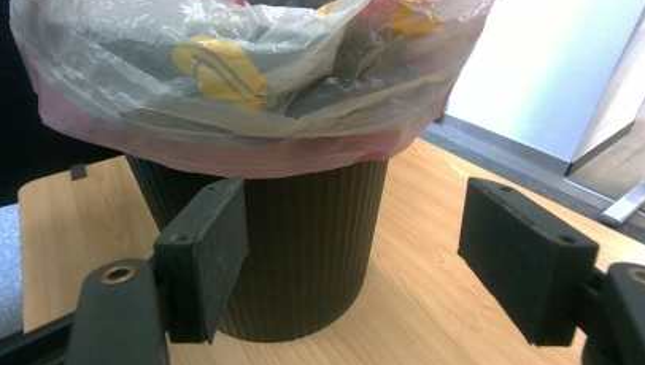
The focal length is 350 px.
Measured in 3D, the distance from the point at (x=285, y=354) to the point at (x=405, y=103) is 240 millimetres.
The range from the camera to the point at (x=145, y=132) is 167 millimetres.
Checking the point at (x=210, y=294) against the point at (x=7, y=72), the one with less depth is the point at (x=210, y=294).
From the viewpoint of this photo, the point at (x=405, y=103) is 197 millimetres away.
